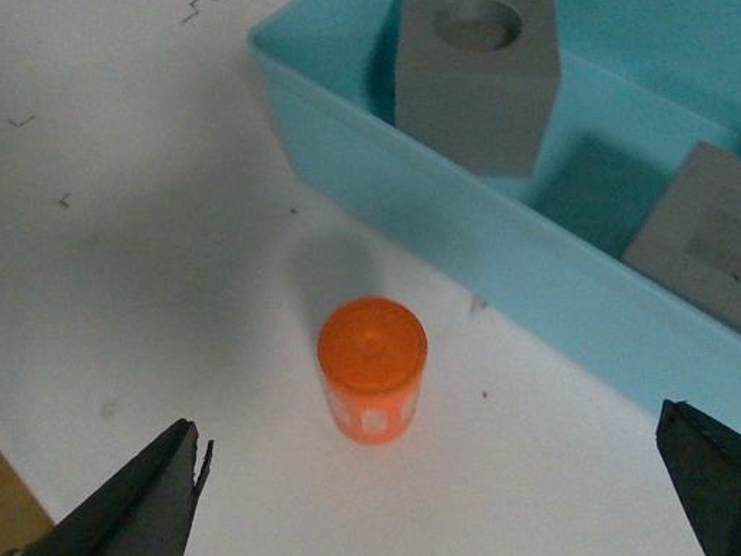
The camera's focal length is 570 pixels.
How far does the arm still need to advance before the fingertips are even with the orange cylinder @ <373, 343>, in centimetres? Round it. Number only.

12

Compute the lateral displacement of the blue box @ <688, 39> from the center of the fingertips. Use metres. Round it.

right 0.21

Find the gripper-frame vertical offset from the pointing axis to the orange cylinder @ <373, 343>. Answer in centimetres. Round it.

down 7

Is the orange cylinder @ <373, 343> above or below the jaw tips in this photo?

above

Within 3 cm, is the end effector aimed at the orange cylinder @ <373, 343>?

no

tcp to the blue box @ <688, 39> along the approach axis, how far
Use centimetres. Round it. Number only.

33

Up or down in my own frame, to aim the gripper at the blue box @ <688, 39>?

up

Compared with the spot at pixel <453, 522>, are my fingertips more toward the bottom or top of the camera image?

top

